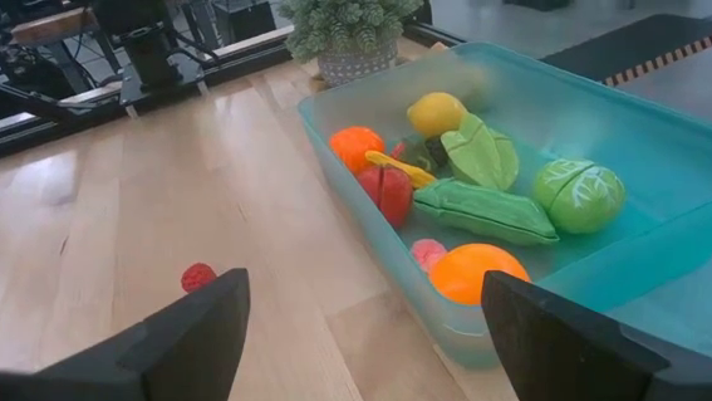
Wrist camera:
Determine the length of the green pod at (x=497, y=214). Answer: 9.3 cm.
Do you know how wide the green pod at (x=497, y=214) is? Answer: 3.0 cm.
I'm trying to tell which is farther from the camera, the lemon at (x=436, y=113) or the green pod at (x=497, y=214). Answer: The lemon.
